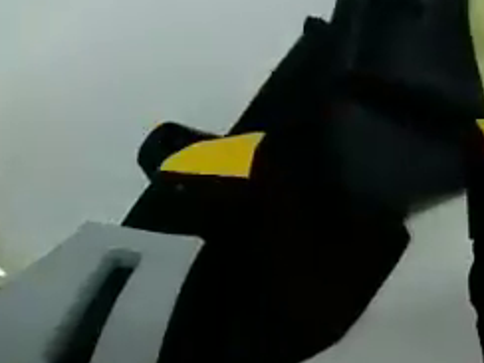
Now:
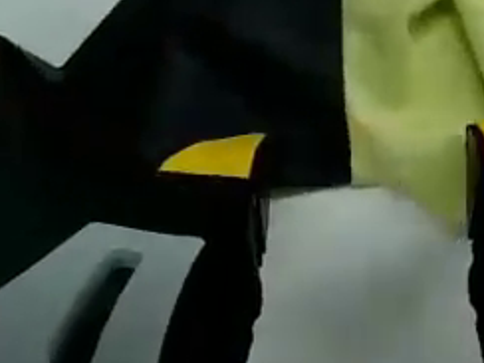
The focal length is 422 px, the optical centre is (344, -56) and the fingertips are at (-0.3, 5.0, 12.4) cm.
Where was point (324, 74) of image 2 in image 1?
[477, 100]
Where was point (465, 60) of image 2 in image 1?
out of view
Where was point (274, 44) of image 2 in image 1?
[431, 85]
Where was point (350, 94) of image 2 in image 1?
out of view
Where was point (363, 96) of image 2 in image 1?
out of view
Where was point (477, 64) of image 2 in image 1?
out of view
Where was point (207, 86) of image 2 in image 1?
[381, 134]
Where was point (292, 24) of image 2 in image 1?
[440, 65]
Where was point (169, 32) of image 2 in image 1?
[333, 94]
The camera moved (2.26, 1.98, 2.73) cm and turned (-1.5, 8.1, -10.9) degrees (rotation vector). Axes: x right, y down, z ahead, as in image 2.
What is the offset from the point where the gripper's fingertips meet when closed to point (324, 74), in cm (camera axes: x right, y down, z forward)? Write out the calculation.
Match in image 1: (477, 100)
Lens distortion: too large to triangulate
Depth ≈ 13.3 cm
Right of the camera = (x - centre x) * depth / focal length = (324 - 344) * 13.3 / 422 = -0.6 cm
Down from the camera = (y - centre y) * depth / focal length = (74 - (-56)) * 13.3 / 422 = 4.1 cm
Offset = (right, down, depth) - fingertips = (-0.6, 4.1, 13.3) - (-0.3, 5.0, 12.4) = (-0.3, -0.9, 0.9) cm
Between the fingers? maybe
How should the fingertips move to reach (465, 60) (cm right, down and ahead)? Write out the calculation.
Match in image 1: out of view, so can't triangulate
Depth ≈ 14.2 cm
Right of the camera ≈ 4.3 cm
Down from the camera ≈ 4.1 cm
Offset = (right, down, depth) - fingertips = (4.3, 4.1, 14.2) - (-0.3, 5.0, 12.4) = (4.6, -0.9, 1.8) cm
Between the fingers? no
